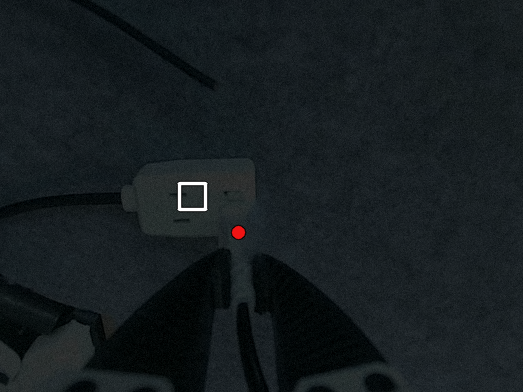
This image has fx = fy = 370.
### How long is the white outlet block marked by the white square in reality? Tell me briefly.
Somewhere around 5.7 cm.

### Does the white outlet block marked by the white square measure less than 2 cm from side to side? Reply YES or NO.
NO.

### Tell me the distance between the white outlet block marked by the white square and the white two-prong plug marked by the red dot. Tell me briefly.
It comes to 2.8 cm.

